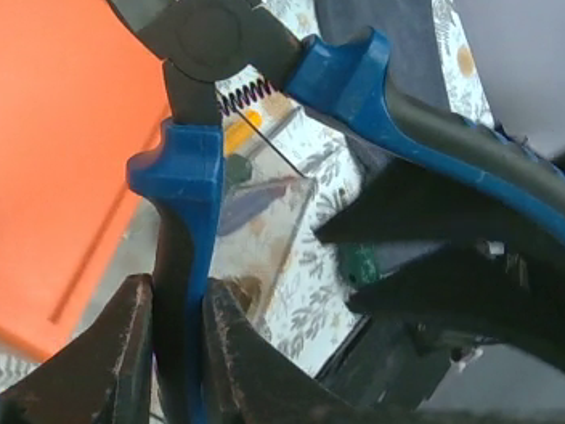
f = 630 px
sensor-to-surface at <490, 2> distance	85.2 centimetres
range to the surface at <185, 116>	12.2 centimetres
camera depth of the surface at <424, 116>	12.6 centimetres
the surface at <517, 312> depth	32.9 centimetres
distance from camera to the surface at <42, 145>	24.2 centimetres
which nearer the surface at <371, 24> or the surface at <92, 402>	the surface at <92, 402>
